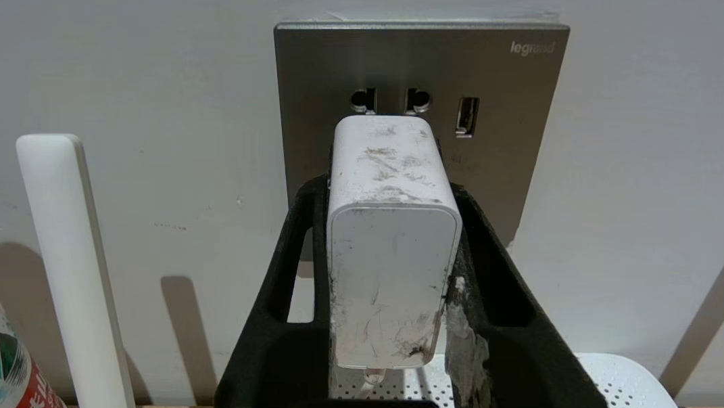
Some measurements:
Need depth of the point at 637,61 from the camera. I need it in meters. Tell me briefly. 0.14 m or so.
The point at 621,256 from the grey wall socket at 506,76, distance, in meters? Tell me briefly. Best guess: 0.10 m.
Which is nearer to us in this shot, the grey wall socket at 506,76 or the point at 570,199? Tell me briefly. The grey wall socket at 506,76 is closest.
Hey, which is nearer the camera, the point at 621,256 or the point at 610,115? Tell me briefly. The point at 610,115 is closer.
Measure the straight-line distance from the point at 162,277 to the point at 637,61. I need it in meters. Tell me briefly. Roughly 0.19 m in a straight line.
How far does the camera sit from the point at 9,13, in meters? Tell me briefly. It's roughly 0.13 m from the lens.
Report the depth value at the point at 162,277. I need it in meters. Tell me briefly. It's about 0.18 m away.
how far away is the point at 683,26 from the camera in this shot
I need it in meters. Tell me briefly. About 0.14 m from the camera.
